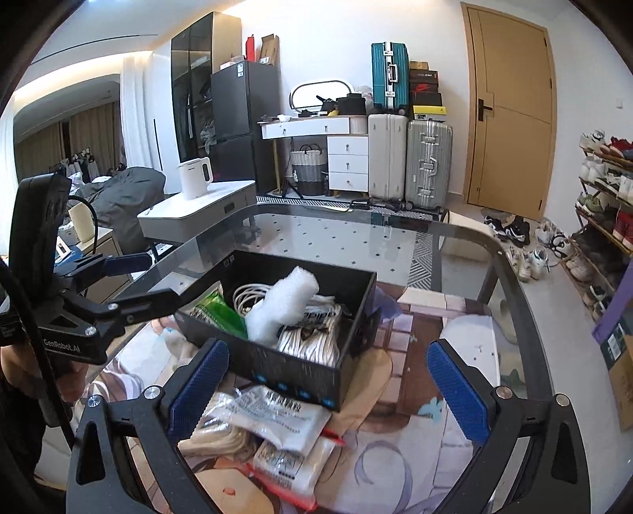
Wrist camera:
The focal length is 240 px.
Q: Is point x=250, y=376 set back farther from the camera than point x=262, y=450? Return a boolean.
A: True
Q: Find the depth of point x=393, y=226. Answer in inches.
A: Point x=393, y=226 has a depth from the camera of 22.4 inches.
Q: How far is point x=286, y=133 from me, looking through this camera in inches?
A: Seen from the camera, point x=286, y=133 lies at a depth of 73.4 inches.
